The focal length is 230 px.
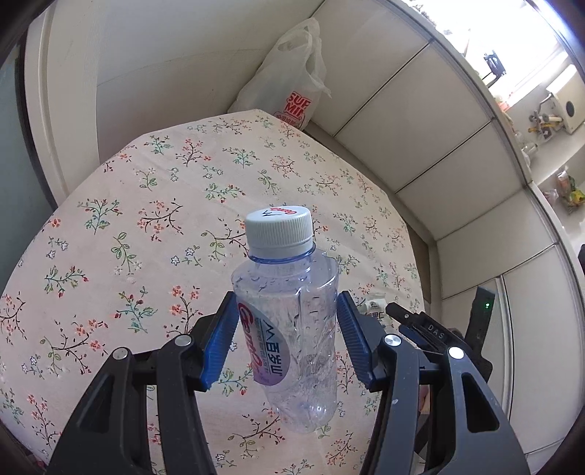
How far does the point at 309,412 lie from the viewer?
117mm

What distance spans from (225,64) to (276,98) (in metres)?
0.23

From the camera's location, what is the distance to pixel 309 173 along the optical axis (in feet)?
1.27

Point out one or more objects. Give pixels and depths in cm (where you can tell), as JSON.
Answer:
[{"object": "flowered table", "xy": [146, 204], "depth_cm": 21.2}, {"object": "clear plastic water bottle", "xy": [289, 325]}]

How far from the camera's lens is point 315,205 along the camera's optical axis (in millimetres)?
353

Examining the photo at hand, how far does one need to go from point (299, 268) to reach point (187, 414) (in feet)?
0.25

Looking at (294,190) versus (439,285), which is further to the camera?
(439,285)

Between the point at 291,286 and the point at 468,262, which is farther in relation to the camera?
the point at 468,262

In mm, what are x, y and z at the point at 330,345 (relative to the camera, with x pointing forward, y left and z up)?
(112, -23, -56)

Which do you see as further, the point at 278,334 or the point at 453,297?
the point at 453,297

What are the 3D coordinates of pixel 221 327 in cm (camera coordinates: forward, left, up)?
(8.9, 2.9, -3.7)

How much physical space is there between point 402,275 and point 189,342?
42.6cm

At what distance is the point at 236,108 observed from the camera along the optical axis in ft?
2.24

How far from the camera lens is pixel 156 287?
0.19 m

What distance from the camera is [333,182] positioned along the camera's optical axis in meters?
0.41

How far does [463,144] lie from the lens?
67.4 centimetres

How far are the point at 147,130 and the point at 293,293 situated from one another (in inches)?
20.97

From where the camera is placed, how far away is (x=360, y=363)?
76 millimetres
